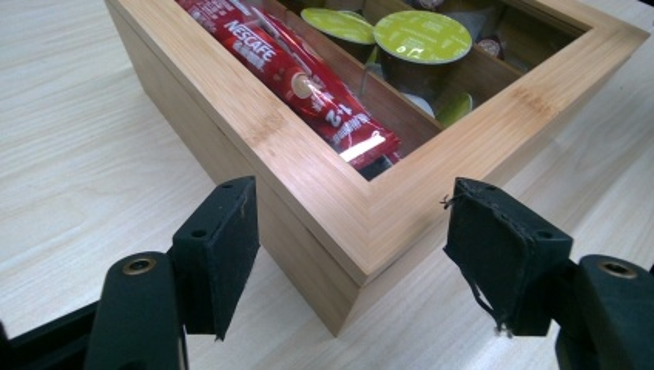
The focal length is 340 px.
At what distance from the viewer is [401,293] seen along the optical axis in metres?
0.182

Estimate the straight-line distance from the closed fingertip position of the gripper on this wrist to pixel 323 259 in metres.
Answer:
0.024

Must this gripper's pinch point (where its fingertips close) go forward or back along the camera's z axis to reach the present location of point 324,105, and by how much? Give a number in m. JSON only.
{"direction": "forward", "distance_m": 0.034}

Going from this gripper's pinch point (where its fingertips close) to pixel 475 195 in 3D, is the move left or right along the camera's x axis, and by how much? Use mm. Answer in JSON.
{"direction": "right", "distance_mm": 28}

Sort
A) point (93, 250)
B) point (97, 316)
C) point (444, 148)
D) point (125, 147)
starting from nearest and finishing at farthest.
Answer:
point (97, 316), point (444, 148), point (93, 250), point (125, 147)

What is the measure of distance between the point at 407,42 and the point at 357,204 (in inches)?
4.44

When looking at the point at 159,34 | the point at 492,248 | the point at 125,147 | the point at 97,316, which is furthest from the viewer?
the point at 125,147

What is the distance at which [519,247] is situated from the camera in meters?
0.069

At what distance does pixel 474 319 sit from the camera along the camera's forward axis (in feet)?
0.579

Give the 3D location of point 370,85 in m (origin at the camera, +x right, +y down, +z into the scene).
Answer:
(0.022, -0.050, 0.169)

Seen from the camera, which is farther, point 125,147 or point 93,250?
point 125,147

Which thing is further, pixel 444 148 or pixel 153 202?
pixel 153 202

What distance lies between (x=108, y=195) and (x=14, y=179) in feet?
0.195

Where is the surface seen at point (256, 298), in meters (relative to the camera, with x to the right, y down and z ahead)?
(-0.037, 0.059, 0.174)

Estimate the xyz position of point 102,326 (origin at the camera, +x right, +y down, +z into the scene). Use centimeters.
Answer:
(-3.5, 2.2, 5.2)

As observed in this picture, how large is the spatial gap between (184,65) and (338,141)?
0.075 metres

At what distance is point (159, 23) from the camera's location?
0.162 meters

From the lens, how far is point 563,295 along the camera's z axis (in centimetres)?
6.5

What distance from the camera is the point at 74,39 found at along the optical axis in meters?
0.289

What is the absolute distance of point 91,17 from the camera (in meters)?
0.310

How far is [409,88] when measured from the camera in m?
0.189

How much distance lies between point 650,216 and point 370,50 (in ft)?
0.723

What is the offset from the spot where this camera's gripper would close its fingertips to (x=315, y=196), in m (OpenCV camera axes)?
(-0.013, -0.004, -0.003)

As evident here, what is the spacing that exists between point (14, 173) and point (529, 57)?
1.142 feet

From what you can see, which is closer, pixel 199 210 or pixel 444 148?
pixel 199 210

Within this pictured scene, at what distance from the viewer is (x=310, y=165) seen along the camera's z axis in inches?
4.63

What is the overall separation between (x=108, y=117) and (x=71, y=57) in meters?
0.086
